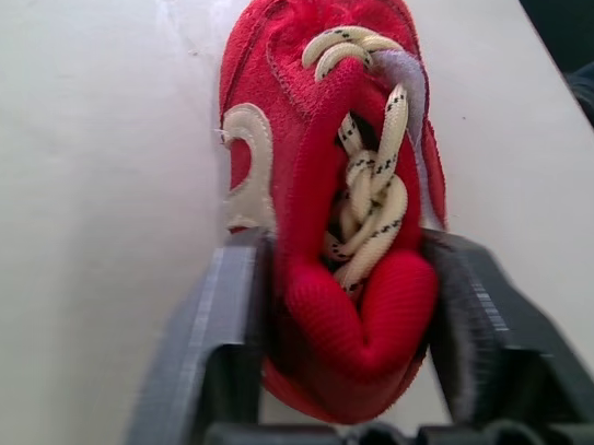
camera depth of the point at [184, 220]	12.7 cm.
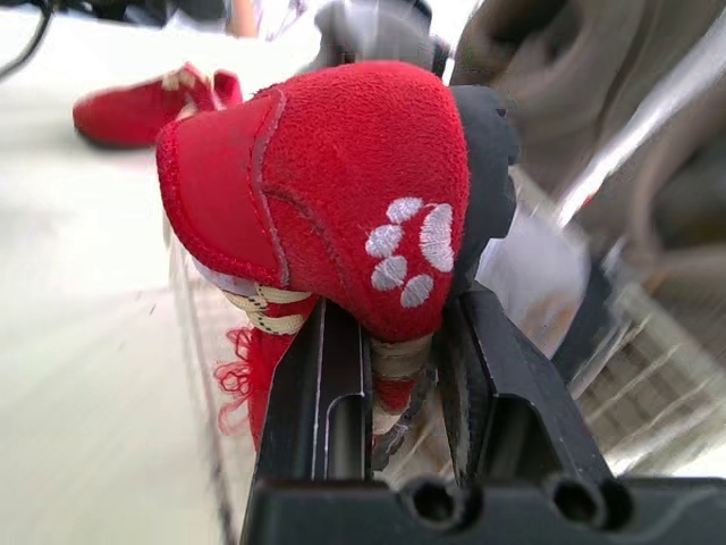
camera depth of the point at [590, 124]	17.5 cm.
